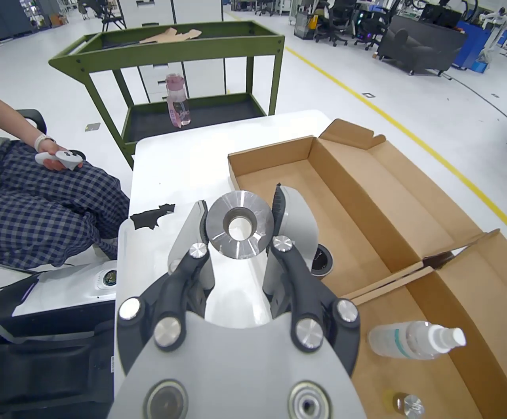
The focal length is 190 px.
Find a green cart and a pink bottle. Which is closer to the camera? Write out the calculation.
Green cart: pixel (180, 51), depth ≈ 55.8 cm
Pink bottle: pixel (178, 101), depth ≈ 82.9 cm
Depths: 55.8 < 82.9
Closer: green cart
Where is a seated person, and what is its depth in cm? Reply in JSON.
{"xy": [47, 198], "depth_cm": 54.6}
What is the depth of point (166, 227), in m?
0.314
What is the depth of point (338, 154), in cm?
40.3
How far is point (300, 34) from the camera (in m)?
3.565
